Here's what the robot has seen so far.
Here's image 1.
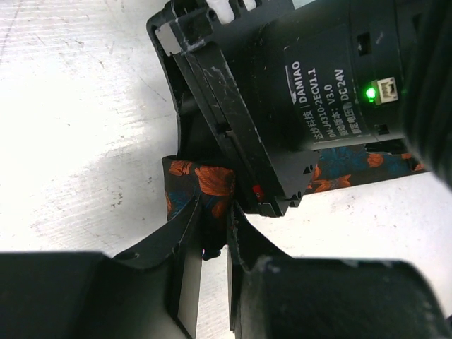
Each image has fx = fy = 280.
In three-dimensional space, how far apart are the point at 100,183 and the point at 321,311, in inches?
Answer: 7
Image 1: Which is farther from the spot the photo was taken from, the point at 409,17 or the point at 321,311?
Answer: point at 409,17
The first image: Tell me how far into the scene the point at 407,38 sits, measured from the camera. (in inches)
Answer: 3
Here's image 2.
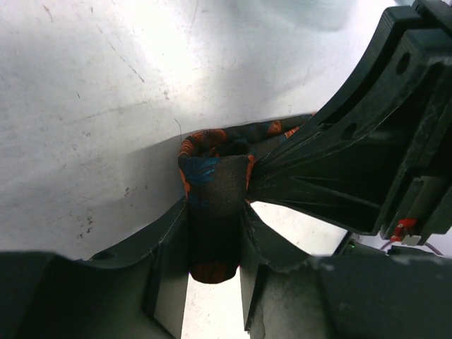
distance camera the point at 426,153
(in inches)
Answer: 4
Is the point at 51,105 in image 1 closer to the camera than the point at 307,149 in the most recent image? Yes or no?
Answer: No.
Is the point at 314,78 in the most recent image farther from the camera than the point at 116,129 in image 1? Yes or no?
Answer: Yes.
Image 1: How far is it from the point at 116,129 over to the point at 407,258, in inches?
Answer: 13
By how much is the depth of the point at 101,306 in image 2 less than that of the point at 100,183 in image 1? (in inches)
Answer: 6
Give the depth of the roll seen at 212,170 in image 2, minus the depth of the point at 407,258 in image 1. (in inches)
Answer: -8
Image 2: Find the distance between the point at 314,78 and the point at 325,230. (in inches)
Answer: 9
